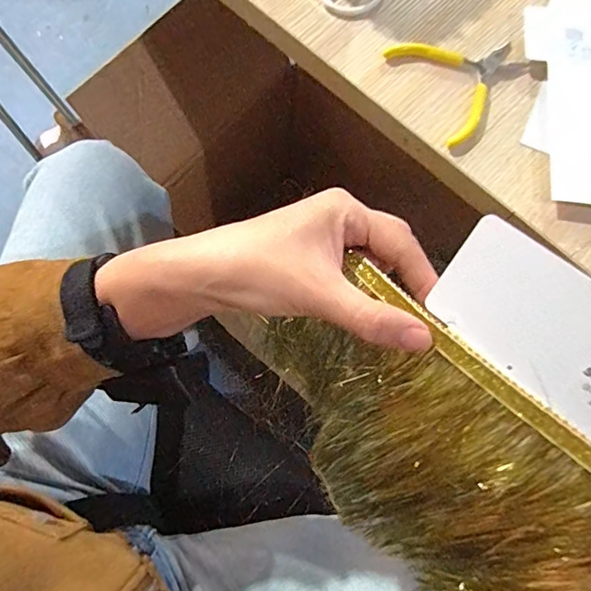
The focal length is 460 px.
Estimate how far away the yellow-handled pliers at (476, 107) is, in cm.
37.5
